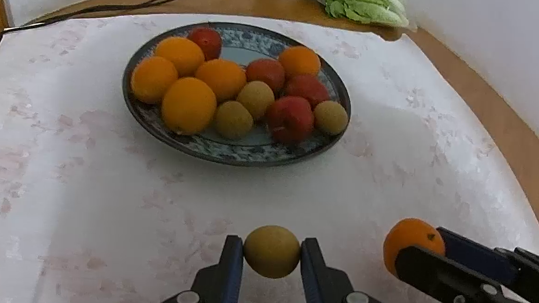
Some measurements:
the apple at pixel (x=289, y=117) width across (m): 0.028
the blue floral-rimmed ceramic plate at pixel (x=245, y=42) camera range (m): 0.253
